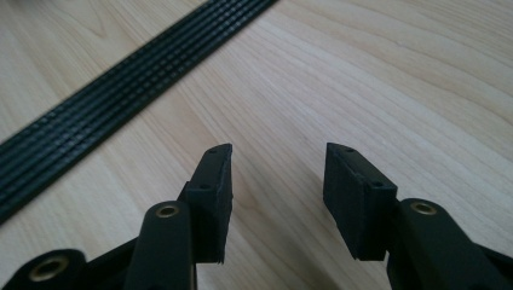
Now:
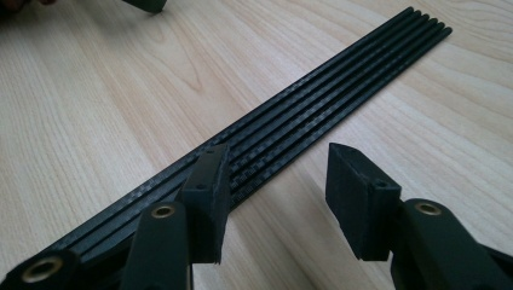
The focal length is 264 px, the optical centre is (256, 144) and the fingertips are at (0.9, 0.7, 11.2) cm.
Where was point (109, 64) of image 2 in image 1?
[22, 22]
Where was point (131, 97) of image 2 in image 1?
[42, 47]
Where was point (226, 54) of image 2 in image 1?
[127, 4]
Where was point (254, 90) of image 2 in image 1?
[149, 29]
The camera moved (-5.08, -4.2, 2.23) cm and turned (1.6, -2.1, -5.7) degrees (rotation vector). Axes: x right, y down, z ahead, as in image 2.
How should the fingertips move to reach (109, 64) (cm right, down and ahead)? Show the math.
Same point in image 1: (22, 22)
Lens distortion: small
Corrected for the turn = (22, 22) rotated by (-1.6, 2.1, 5.7) degrees = (54, 13)
Shift in x = 54 − 109 = -55 px
Pixels from centre = 54 − 256 = -202 px
Depth = (focal length × move right − pixels from centre × move ahead) / shift = (264 × (-5.08) − (-202) × 2.23) / (-55) = (-1341.12 − (-450.46)) / (-55) = -890.66 / (-55) = 16.2 cm
Right of the camera = (x − centre x) × depth / focal length = (109 − 256) × 16.2 / 264 = -9.0 cm
Down from the camera = (y − centre y) × depth / focal length = (64 − 144) × 16.2 / 264 = -4.9 cm
From the fingertips = (right, down, depth) − fingertips = (-9.0, -4.9, 16.2) − (0.9, 0.7, 11.2) = (-9.9, -5.6, 5.0) cm
Between the fingers? no
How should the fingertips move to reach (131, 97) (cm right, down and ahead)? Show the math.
Same point in image 1: (42, 47)
Lens distortion: small
Corrected for the turn = (42, 47) rotated by (-1.6, 2.1, 5.7) degrees = (69, 38)
Shift in x = 69 − 131 = -62 px
Pixels from centre = 69 − 256 = -187 px
Depth = (focal length × move right − pixels from centre × move ahead) / shift = (264 × (-5.08) − (-187) × 2.23) / (-62) = (-1341.12 − (-417.01)) / (-62) = -924.11 / (-62) = 14.9 cm
Right of the camera = (x − centre x) × depth / focal length = (131 − 256) × 14.9 / 264 = -7.1 cm
Down from the camera = (y − centre y) × depth / focal length = (97 − 144) × 14.9 / 264 = -2.7 cm
From the fingertips = (right, down, depth) − fingertips = (-7.1, -2.7, 14.9) − (0.9, 0.7, 11.2) = (-8.0, -3.4, 3.7) cm
Between the fingers? no
